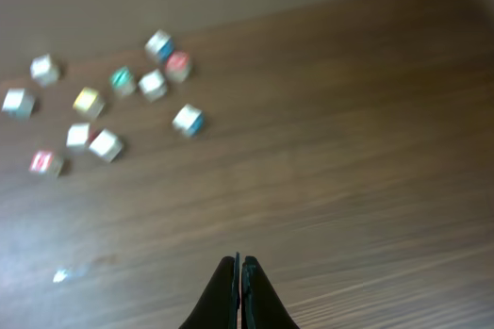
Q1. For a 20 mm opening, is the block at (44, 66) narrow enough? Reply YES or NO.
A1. NO

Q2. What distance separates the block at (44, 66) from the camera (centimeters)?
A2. 54.3 cm

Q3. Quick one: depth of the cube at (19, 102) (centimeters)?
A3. 51.4 cm

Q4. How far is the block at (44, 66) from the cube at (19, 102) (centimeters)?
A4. 7.9 cm

